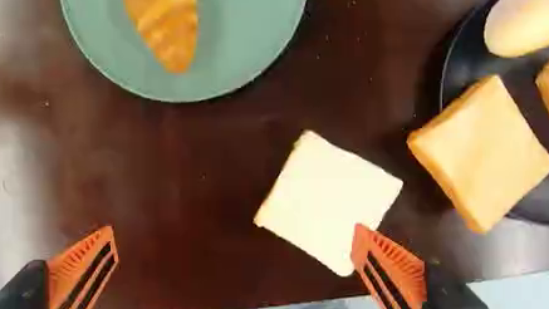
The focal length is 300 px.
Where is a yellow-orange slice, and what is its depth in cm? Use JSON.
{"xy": [483, 151], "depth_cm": 27.4}
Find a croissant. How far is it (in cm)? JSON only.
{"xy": [160, 0], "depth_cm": 27.3}
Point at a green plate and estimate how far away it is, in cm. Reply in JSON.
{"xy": [253, 21], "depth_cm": 30.4}
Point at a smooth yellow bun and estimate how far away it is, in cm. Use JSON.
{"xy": [543, 14], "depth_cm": 24.3}
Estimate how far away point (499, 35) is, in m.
0.265
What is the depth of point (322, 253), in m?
0.301
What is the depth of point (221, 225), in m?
0.324
